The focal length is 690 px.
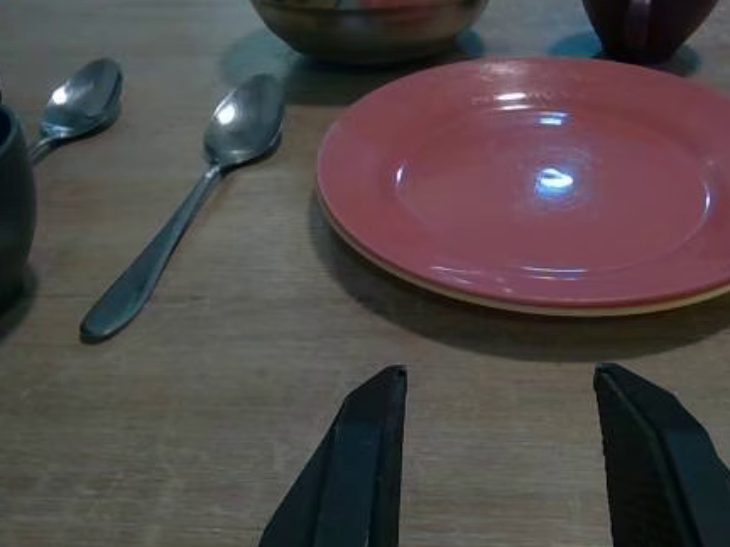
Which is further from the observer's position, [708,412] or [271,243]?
[271,243]

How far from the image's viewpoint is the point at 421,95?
361 mm

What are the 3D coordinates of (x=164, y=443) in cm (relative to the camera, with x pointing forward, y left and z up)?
(21.8, 6.2, -5.3)

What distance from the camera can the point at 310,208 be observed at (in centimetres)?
32.1

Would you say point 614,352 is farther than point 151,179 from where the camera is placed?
No

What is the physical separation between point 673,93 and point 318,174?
0.190 m

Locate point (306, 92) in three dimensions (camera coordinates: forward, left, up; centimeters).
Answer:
(42.3, 3.4, 10.9)

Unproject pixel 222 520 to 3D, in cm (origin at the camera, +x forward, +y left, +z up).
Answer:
(19.5, 4.0, -6.9)

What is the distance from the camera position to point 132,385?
0.781 ft

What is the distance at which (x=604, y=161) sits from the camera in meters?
0.313

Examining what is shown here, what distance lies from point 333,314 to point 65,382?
9.4 centimetres

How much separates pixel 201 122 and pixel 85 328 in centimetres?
17.9

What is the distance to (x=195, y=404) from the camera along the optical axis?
22.9 centimetres

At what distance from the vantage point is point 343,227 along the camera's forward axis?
26.6 cm

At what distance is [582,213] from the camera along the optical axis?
28.2 centimetres

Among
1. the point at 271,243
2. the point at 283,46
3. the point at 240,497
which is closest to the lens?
the point at 240,497

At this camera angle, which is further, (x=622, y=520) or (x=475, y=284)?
(x=475, y=284)

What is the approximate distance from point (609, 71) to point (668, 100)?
39 millimetres

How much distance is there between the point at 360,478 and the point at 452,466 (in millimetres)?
130

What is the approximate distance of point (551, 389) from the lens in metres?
0.217

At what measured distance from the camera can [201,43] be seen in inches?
19.69

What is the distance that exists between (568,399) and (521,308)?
33 millimetres

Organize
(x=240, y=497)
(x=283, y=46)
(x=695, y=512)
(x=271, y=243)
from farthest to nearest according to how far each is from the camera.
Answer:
(x=283, y=46) → (x=271, y=243) → (x=240, y=497) → (x=695, y=512)
